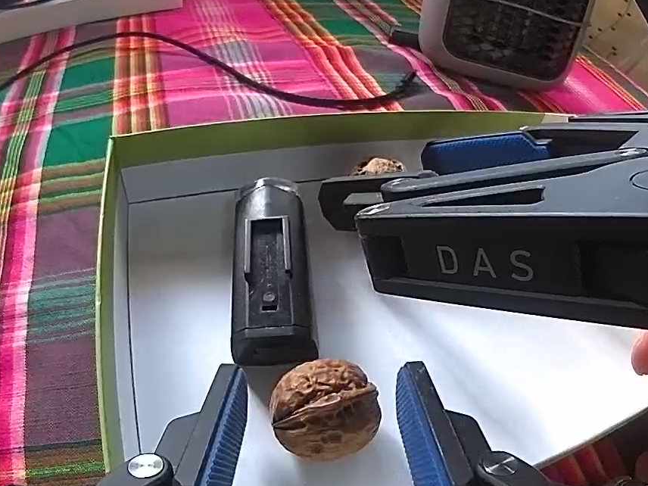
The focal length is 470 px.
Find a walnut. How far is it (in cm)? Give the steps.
Location: (322, 406)
Edges: (272, 418), (377, 401)
Size in pixels = sqrt((377 - 272)^2 + (418 - 401)^2) = 106 px
Real size ≈ 2.8 cm
Depth = focal length * real size / size in pixels = 470 * 2.8 / 106 = 12.4 cm
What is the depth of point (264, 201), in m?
0.161
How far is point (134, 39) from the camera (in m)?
0.288
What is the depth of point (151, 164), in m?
0.172
